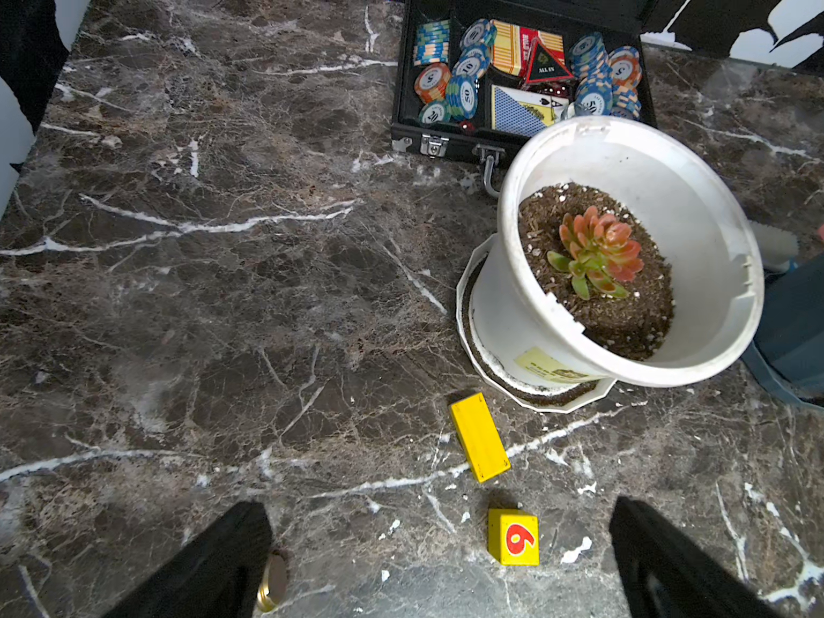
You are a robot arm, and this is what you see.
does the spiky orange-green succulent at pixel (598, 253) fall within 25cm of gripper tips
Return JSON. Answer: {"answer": true}
